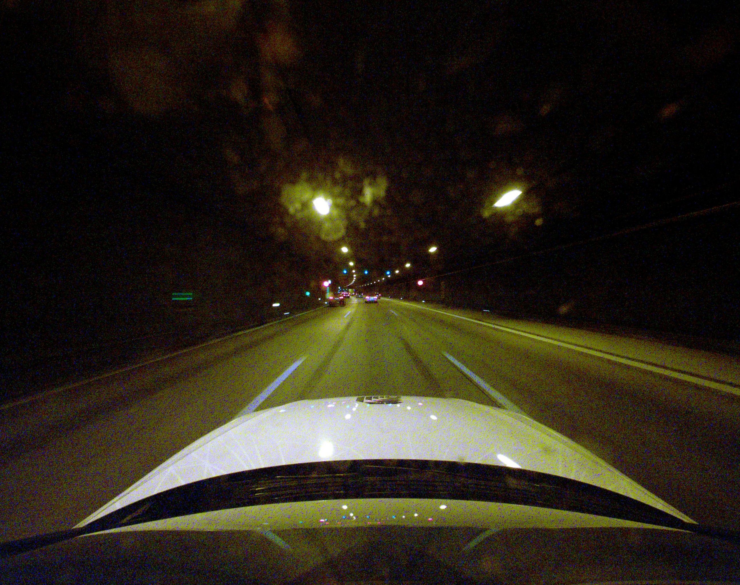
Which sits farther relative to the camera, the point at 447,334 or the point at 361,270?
the point at 361,270

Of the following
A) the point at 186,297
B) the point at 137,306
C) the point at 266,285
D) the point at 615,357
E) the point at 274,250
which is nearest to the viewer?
the point at 615,357

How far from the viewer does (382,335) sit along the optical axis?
999 centimetres

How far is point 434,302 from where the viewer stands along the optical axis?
36.5 m

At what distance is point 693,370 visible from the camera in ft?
17.0

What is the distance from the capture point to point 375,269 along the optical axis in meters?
43.6

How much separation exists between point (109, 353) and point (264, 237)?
38.1 feet

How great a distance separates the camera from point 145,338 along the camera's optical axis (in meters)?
8.45

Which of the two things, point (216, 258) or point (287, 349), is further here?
point (216, 258)

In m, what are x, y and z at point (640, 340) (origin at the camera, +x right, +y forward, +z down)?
(7.84, 8.19, 1.46)

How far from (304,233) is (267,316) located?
5.52 metres

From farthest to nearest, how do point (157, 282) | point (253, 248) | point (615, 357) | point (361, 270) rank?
point (361, 270)
point (253, 248)
point (157, 282)
point (615, 357)

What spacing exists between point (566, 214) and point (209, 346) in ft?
47.4

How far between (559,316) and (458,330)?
20.5ft

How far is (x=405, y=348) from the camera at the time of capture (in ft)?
24.7

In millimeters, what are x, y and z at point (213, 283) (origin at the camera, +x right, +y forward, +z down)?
(-7055, 12070, -334)

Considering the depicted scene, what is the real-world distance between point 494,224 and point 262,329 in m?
12.0

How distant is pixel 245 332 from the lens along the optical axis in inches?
428

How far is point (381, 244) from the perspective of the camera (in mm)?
20432

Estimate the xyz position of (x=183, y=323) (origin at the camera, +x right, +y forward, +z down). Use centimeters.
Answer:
(-707, 1021, 117)

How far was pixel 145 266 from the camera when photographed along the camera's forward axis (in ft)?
27.5

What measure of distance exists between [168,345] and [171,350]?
1.84ft

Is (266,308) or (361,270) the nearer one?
(266,308)
